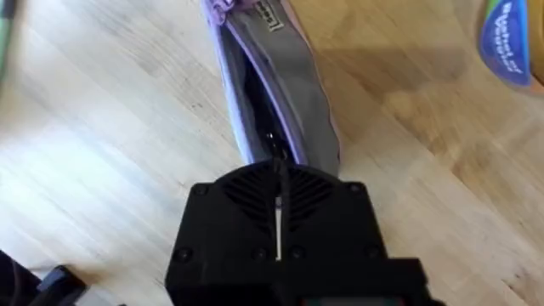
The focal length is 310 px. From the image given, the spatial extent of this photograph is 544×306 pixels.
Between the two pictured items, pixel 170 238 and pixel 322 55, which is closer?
pixel 322 55

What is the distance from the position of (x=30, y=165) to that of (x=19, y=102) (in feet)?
0.240

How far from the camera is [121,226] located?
0.372 meters

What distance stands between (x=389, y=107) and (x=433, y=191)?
0.102 metres

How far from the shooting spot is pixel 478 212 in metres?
0.329

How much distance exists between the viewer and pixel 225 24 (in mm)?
224

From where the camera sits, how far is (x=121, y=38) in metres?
0.323

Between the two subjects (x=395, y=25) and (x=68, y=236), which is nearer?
(x=395, y=25)

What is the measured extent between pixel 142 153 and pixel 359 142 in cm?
23.8

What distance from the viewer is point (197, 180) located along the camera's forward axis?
0.349 metres

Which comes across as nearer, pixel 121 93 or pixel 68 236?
pixel 121 93

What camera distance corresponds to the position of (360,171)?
330 millimetres

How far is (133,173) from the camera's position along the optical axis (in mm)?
354

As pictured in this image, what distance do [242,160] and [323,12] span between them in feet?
0.560

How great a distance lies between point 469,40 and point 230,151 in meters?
0.259

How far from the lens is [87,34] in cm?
32.5

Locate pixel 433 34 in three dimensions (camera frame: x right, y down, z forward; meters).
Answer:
(0.151, -0.109, 0.297)

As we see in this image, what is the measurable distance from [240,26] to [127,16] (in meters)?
0.162

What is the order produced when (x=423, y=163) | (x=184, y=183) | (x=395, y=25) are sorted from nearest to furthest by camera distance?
(x=395, y=25)
(x=423, y=163)
(x=184, y=183)

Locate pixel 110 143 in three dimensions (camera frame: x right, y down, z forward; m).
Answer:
(-0.185, -0.006, 0.349)

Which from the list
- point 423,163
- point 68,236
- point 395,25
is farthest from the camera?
point 68,236

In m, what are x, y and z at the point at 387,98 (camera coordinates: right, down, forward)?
(0.112, -0.051, 0.312)

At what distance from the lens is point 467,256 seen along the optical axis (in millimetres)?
341
